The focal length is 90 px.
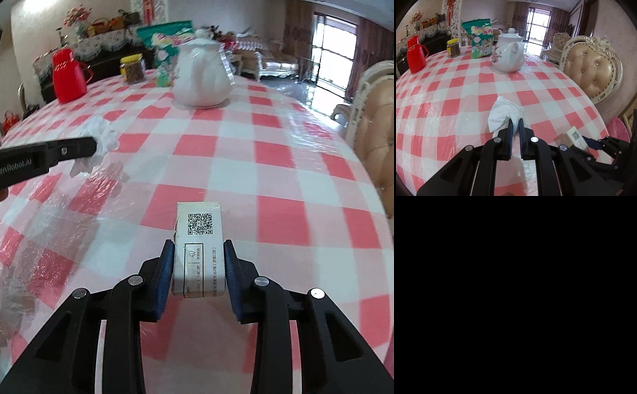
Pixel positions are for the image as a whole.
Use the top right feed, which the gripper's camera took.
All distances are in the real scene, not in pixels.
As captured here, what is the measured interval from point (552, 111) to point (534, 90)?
0.303 ft

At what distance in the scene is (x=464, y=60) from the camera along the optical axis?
0.397m

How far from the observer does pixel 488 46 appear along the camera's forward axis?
400 millimetres

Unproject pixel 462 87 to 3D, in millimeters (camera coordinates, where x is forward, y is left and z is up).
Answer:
(259, 172, 37)

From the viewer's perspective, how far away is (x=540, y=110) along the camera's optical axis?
0.787ft

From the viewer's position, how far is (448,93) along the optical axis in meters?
0.233

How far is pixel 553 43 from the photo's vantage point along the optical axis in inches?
82.13

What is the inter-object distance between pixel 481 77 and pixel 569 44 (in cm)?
73.1

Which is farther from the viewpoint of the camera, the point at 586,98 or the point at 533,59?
the point at 533,59

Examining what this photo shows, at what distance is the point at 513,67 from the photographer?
315mm

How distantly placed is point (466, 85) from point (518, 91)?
0.169 metres

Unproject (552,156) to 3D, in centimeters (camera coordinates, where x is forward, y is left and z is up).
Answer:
(6.0, -2.9, -4.7)

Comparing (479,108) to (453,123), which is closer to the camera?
(453,123)

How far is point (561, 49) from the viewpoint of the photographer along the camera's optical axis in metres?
1.984

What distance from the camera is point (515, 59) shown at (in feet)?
0.949

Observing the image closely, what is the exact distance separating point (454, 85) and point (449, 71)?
4.96 inches

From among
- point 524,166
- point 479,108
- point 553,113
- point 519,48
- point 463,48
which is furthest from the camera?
point 463,48
